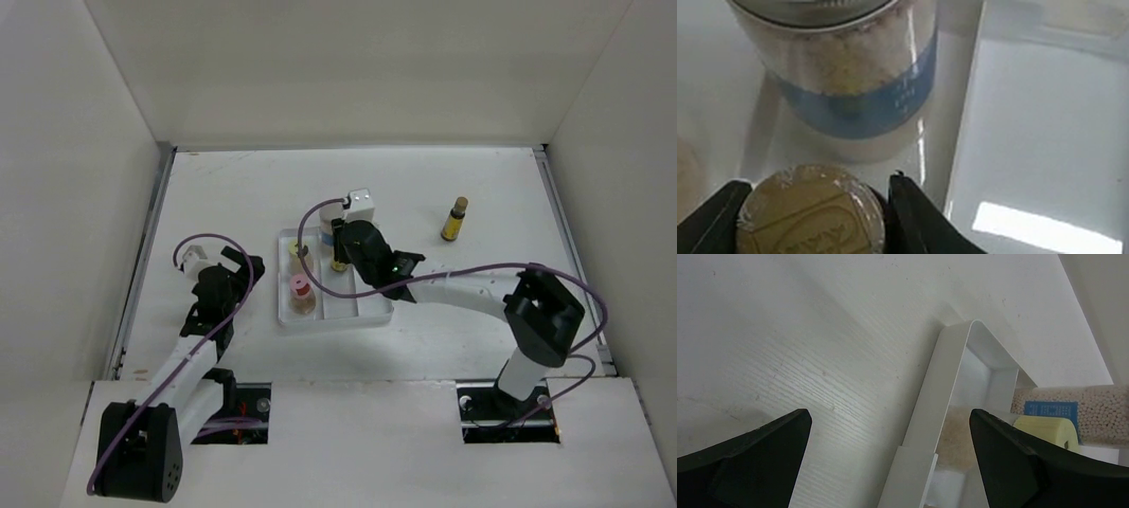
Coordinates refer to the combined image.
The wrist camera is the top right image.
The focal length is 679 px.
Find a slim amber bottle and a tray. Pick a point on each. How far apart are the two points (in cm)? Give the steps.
Slim amber bottle: pixel (810, 241), depth ~ 11.6 cm
Tray: pixel (1047, 232), depth ~ 27.0 cm
Offset across the image ~ 9.1 cm
Depth offset = 27.0 - 11.6 = 15.4 cm
Straight-line distance = sqrt(offset across the image**2 + depth offset**2) = sqrt(9.1**2 + 15.4**2) = 17.9 cm
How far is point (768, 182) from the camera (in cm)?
12.4
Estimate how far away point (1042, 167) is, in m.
0.28
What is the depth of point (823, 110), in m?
0.21
